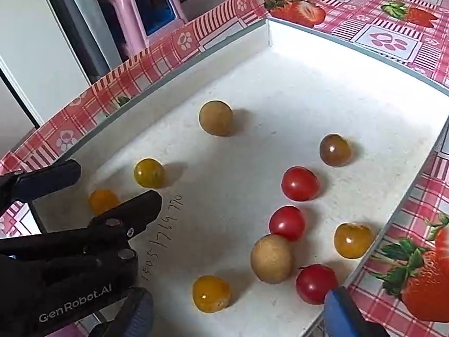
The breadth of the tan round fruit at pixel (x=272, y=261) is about 2.3cm.
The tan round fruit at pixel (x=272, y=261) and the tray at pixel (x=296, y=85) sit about 18.0cm from each other.
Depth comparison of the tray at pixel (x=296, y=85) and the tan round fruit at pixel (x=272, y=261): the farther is the tray.
